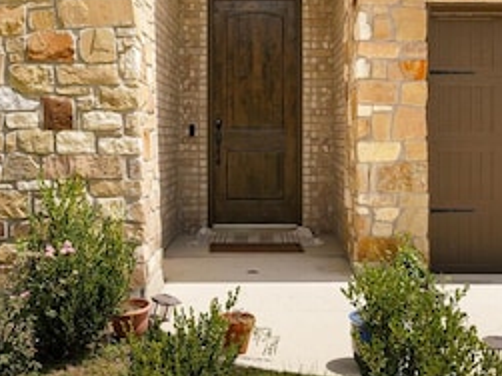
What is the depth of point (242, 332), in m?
4.141
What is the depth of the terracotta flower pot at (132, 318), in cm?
454.7
